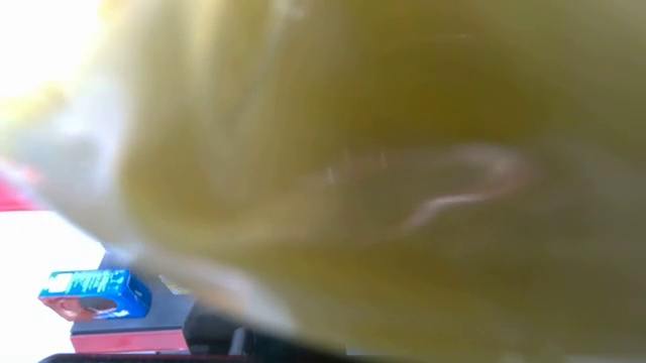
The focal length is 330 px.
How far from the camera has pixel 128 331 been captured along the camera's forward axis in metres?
0.56

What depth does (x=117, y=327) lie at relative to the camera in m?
0.56

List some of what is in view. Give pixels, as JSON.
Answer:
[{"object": "blurred yellow mass", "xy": [384, 152]}]

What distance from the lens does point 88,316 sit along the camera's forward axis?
56.8 centimetres
